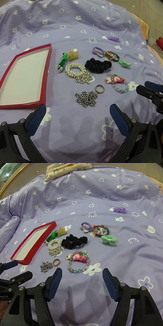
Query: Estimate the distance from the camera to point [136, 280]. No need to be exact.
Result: 120mm or so.
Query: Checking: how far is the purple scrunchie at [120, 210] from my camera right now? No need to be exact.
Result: Depth: 327mm.
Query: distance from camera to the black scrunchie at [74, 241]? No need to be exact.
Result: The black scrunchie at [74, 241] sits about 246mm away.
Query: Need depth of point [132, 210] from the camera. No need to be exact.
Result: 379mm from the camera.
